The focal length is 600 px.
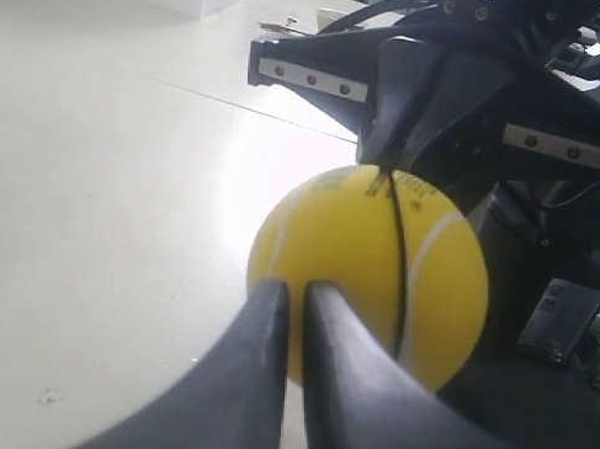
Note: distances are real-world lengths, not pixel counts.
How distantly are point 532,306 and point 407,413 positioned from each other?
38.9cm

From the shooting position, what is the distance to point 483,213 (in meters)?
0.437

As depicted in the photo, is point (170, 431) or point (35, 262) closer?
point (170, 431)

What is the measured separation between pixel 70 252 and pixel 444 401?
28.2 centimetres

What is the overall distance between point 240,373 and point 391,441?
0.96 inches

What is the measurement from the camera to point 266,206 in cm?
57.9

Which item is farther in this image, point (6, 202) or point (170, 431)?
point (6, 202)

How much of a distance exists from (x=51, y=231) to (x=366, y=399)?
43.5 cm

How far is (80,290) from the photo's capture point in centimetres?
41.6

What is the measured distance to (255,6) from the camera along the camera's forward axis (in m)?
1.365

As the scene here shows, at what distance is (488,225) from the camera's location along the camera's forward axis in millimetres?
426

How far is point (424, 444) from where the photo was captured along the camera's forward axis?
0.063 meters

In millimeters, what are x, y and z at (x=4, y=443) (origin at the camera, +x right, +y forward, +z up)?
(-145, 310, -107)

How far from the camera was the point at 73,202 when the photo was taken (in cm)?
50.4

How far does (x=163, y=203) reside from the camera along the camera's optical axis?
0.537m

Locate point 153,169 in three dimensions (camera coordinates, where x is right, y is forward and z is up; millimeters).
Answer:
(-141, 584, 54)

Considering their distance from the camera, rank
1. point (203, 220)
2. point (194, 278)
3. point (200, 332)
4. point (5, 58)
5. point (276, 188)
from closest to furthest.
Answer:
point (200, 332) < point (194, 278) < point (203, 220) < point (276, 188) < point (5, 58)

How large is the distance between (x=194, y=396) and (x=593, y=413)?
1.382 ft

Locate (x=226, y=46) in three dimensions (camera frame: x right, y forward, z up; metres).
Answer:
(-0.126, 1.020, 0.305)

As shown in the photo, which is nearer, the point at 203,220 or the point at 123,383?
the point at 123,383

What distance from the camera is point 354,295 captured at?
0.423 ft

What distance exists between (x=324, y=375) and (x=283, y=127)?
0.694 metres

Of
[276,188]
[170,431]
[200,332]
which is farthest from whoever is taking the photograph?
[276,188]
